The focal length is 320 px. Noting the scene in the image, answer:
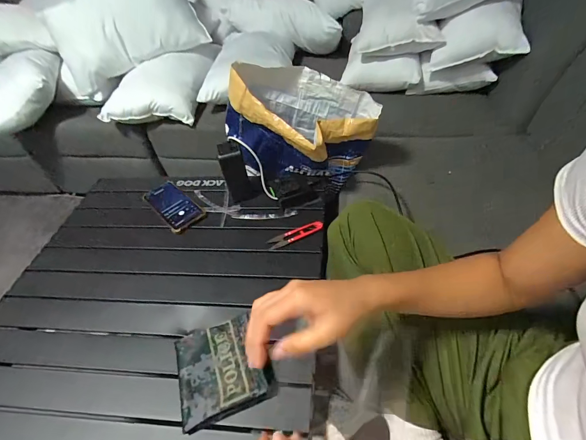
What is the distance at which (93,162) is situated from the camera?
1.198 metres

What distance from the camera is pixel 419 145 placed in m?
0.925

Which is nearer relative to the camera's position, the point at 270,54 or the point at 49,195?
the point at 270,54

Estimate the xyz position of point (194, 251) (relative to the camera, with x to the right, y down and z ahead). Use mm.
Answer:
(-198, 63, 649)

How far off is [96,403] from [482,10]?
125.4 cm

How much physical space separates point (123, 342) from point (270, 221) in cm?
33.6

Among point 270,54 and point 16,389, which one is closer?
point 16,389

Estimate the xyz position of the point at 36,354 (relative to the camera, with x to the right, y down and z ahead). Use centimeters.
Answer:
(-41.6, 21.8, 53.6)

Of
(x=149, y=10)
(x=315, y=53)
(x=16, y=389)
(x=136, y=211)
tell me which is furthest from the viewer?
(x=315, y=53)

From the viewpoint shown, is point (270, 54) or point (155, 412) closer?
point (155, 412)

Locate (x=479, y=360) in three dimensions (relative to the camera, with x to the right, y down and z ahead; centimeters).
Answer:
(25.3, 18.9, 42.9)

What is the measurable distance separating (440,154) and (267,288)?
664 millimetres

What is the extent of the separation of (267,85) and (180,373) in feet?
2.018

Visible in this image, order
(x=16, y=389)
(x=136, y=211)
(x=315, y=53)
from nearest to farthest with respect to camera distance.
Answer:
(x=16, y=389), (x=136, y=211), (x=315, y=53)

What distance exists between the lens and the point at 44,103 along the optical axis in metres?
1.094

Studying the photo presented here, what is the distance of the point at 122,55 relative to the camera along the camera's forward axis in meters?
1.089

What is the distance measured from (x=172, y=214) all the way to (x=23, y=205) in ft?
3.832

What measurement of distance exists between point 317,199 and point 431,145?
43.9 centimetres

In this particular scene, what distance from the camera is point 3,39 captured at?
1.112 metres

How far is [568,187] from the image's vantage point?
268 millimetres

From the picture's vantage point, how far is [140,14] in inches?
41.05

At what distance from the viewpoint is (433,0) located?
3.077 feet

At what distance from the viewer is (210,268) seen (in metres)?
0.613
